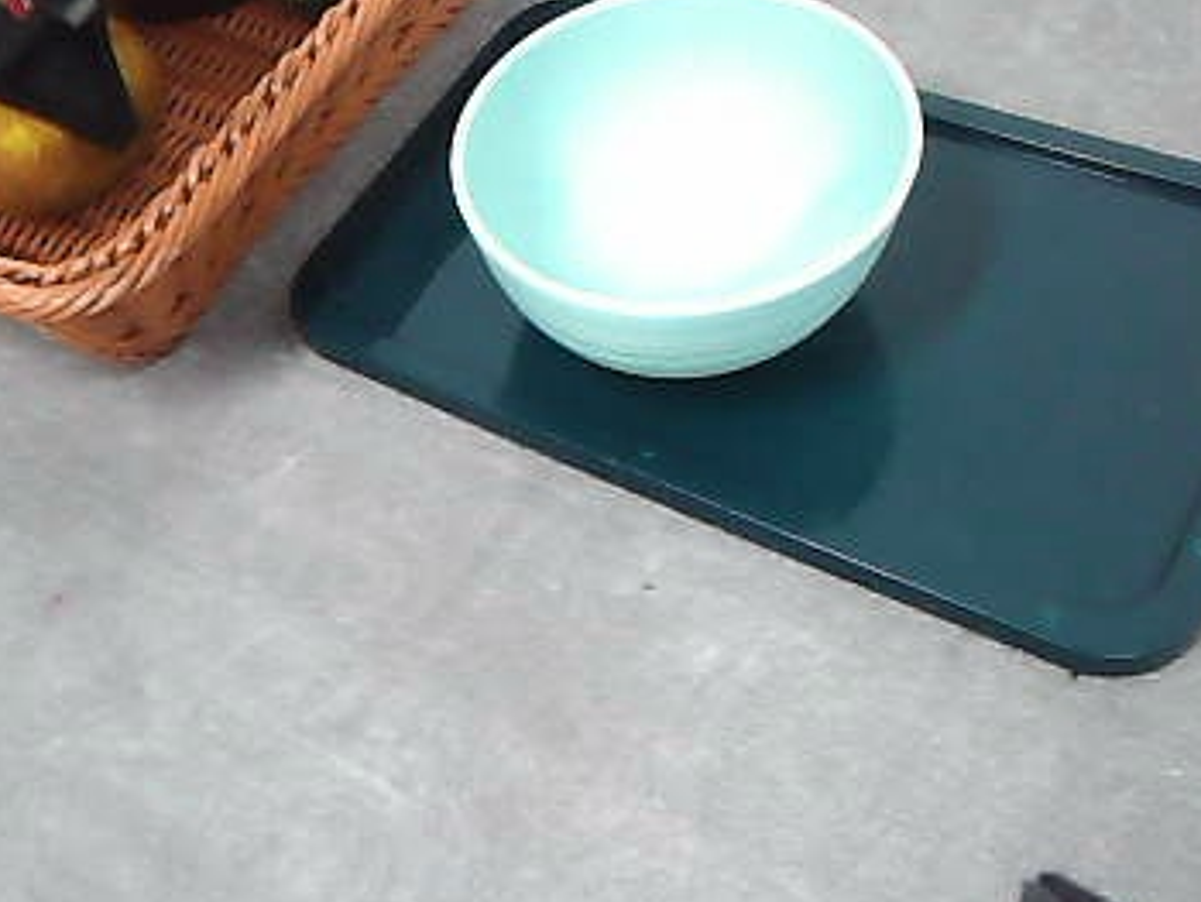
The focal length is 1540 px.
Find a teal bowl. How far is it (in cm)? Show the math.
Position in the image: (688, 159)
Opposite edges: (494, 273), (902, 69)
Apparent size = sqrt((902 - 494)^2 + (273 - 69)^2) = 456 px
Physical size ≈ 12.0 cm
Depth = focal length * physical size / apparent size = 1540 * 12.0 / 456 = 40.5 cm
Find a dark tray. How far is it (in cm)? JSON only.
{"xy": [1048, 416], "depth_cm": 40.1}
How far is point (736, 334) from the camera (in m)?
0.38
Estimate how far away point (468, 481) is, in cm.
42.4
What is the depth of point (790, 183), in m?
0.44
